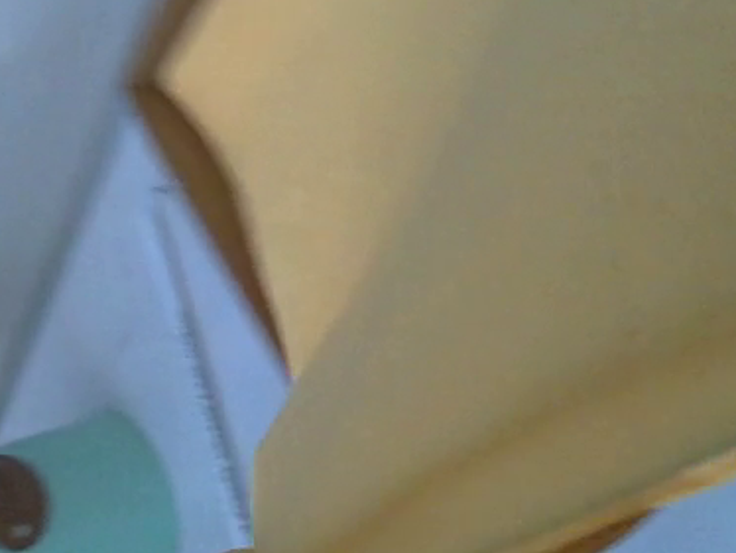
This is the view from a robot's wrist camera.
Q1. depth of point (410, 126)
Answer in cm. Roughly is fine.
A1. Approx. 20 cm

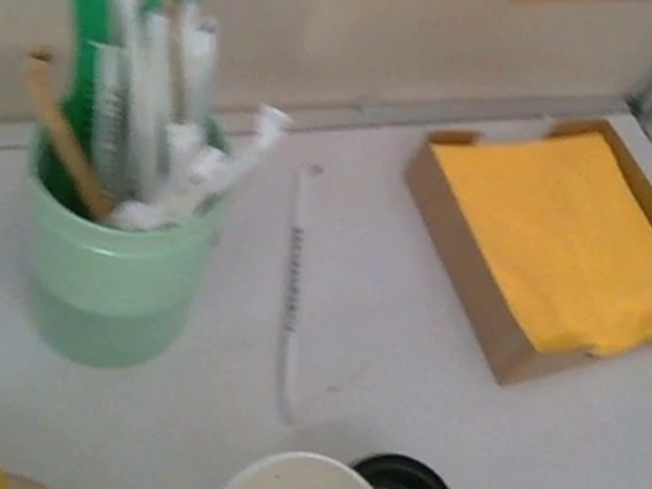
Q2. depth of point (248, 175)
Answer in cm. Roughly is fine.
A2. Approx. 63 cm

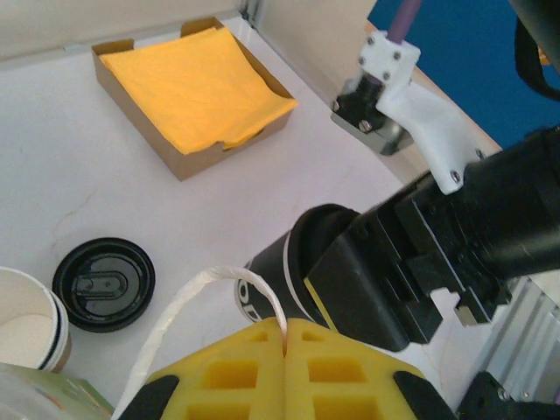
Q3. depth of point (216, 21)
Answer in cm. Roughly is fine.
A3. Approx. 55 cm

